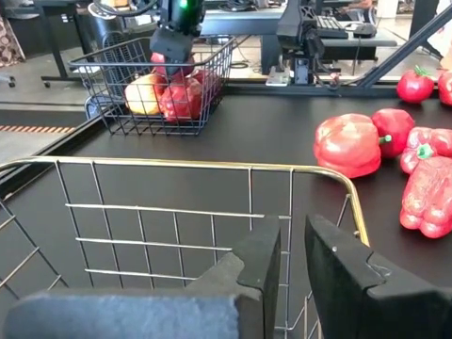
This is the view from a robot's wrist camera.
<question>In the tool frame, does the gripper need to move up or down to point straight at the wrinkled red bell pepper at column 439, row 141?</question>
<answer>down</answer>
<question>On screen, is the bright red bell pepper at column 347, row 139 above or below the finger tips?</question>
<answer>above</answer>
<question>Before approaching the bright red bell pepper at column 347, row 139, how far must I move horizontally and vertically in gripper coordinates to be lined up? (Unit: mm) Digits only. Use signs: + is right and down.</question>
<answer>[89, 34]</answer>
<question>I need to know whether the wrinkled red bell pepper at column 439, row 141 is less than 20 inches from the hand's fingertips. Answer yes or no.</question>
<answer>yes</answer>
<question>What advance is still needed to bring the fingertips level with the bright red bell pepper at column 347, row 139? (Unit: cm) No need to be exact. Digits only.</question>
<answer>27</answer>
